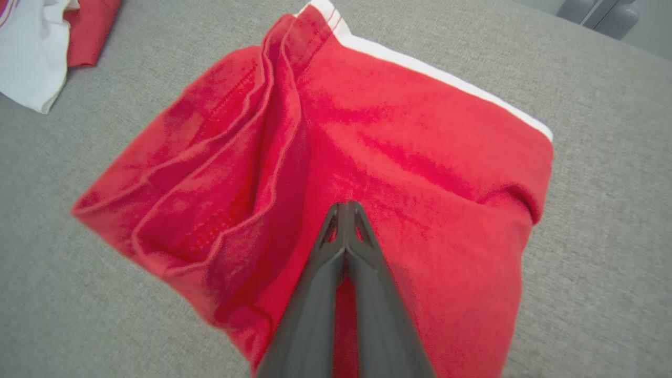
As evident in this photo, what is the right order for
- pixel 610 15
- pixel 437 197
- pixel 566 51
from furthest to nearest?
pixel 610 15 > pixel 566 51 > pixel 437 197

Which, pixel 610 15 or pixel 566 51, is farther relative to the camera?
pixel 610 15

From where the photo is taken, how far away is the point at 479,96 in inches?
6.56

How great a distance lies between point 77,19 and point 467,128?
32.2 centimetres

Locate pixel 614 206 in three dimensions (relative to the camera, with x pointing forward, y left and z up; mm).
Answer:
(136, -153, -10)

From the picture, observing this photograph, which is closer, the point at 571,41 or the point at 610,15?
the point at 571,41

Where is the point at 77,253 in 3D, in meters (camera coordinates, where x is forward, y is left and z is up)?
(0.159, 0.166, -0.042)

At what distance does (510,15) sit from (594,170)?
147 millimetres

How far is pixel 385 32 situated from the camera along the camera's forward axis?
195 millimetres

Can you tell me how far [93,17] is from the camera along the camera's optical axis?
0.210 meters

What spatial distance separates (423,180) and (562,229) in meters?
0.079

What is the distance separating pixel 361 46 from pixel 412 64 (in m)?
0.038

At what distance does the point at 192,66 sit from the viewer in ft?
0.643

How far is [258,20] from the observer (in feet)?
0.685

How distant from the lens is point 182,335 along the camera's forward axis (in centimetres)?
13.6

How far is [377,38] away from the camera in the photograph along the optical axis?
7.58 inches

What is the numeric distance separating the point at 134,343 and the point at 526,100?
0.277m

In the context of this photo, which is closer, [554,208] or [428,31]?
[554,208]

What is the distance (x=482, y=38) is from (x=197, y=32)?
0.744 ft

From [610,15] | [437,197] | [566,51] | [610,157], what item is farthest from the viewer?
[610,15]

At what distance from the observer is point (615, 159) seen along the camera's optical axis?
0.146m

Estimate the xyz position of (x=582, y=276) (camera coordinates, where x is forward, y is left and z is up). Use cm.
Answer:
(12.5, -12.4, -4.4)

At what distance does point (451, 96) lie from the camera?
15.3 centimetres
